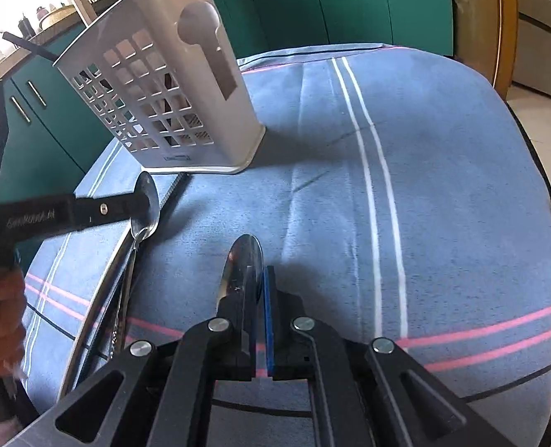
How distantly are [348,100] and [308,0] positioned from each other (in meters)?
1.528

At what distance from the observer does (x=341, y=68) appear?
25.6 cm

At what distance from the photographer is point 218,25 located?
13.9 centimetres

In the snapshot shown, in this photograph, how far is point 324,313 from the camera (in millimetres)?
126

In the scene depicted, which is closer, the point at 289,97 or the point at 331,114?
the point at 331,114

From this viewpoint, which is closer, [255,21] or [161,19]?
[161,19]

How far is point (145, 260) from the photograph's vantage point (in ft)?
0.585

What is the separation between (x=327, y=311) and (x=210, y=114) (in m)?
0.145

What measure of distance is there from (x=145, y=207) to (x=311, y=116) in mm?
165

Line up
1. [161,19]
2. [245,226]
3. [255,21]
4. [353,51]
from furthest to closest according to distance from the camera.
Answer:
1. [255,21]
2. [353,51]
3. [245,226]
4. [161,19]

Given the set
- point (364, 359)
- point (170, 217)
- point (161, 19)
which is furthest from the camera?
point (170, 217)

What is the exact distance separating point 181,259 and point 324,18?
169.7 cm

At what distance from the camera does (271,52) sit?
0.317m

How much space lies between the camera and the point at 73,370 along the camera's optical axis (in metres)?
0.131

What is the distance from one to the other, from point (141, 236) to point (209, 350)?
14.5cm

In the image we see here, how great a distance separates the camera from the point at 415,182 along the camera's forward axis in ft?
0.505

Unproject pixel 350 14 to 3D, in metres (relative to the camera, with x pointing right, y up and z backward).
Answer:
(0.483, 1.258, -1.115)

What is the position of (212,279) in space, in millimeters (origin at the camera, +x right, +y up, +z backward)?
(-39, -36, -155)

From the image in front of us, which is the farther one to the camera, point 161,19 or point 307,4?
point 307,4

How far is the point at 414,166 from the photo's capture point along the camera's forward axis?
161mm

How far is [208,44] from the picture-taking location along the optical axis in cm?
13.8

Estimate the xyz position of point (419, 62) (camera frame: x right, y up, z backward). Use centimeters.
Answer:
(17.6, 18.7, -22.4)

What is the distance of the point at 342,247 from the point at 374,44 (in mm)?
301
